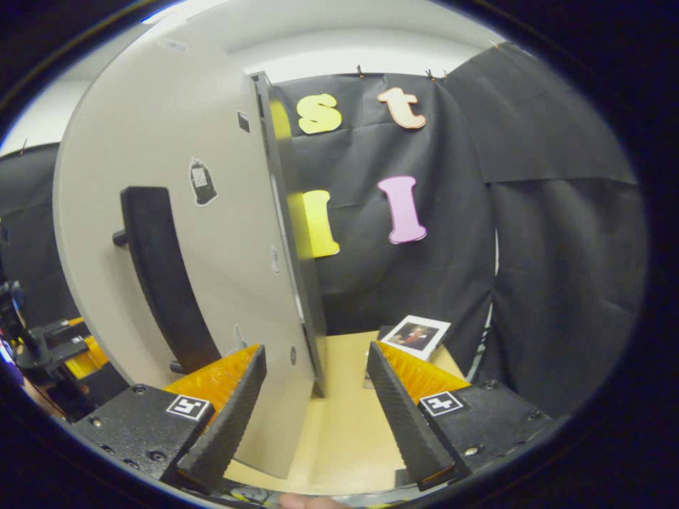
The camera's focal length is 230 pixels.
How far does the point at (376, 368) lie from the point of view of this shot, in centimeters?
Roughly 12.5cm from the viewpoint.
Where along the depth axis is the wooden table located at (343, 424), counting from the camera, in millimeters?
Close to 406mm.
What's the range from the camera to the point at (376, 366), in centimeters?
Around 12.5cm.
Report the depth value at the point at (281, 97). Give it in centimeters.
Looks like 82.0cm.
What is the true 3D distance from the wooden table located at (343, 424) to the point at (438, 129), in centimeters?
My estimate is 130.2cm.
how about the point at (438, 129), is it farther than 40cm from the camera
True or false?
true
